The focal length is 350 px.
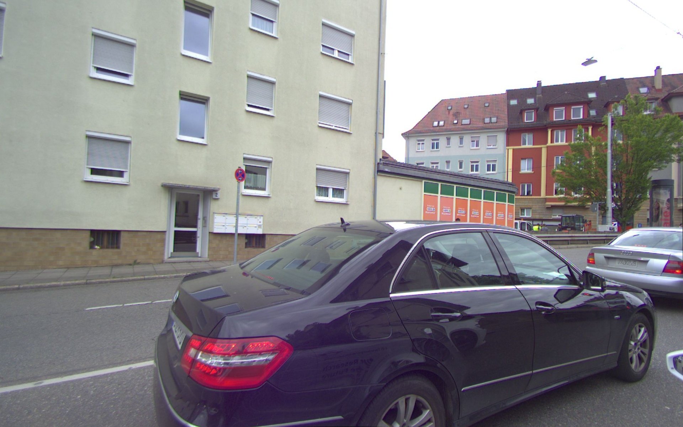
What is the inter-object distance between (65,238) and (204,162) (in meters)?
4.35

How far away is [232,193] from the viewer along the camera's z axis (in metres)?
12.3

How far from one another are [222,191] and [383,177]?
23.7 ft

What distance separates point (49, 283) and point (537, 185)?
51031mm

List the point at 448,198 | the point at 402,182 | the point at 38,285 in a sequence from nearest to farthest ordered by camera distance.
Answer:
the point at 38,285 → the point at 402,182 → the point at 448,198

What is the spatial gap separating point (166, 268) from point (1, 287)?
3.24m

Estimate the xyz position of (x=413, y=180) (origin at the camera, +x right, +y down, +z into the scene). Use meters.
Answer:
(3.40, -1.65, 17.11)

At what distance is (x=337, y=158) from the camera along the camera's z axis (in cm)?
1467

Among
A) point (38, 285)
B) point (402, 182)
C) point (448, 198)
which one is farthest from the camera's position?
point (448, 198)

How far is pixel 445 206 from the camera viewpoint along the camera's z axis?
1831 centimetres

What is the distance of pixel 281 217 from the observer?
1335 centimetres

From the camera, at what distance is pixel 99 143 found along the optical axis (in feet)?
33.9

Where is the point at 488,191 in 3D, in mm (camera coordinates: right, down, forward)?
(8372, -1332, 20261)

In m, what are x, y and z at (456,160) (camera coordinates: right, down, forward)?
(16.35, -7.75, 50.80)

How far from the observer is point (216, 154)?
12.0m

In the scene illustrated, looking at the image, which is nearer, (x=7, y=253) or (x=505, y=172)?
(x=7, y=253)

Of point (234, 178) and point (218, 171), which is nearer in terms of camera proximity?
point (234, 178)

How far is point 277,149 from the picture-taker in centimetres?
1322

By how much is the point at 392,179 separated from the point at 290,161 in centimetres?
517

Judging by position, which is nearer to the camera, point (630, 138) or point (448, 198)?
point (448, 198)

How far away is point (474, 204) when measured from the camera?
19.5 m

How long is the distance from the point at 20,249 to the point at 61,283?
2.66 metres

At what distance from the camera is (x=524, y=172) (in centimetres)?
4749
